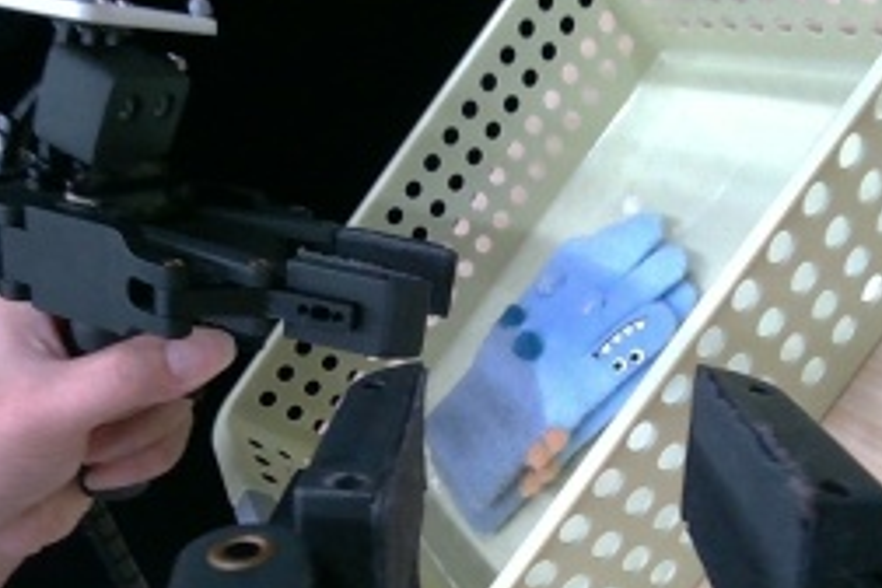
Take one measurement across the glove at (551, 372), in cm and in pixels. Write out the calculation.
True size ≈ 13.8 cm
Opposite edges: (454, 498), (664, 227)
Apparent size = √((664 − 454)² + (498 − 227)²) = 343 px
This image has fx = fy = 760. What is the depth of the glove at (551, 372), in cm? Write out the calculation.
Depth = focal length × true size ÷ apparent size = 760 × 13.8 ÷ 343 = 30.6 cm
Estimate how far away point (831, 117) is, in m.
0.290
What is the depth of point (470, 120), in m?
0.350
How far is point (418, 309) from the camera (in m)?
0.217
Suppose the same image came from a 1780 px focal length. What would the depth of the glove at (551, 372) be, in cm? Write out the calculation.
Depth = focal length × true size ÷ apparent size = 1780 × 13.8 ÷ 343 = 71.6 cm
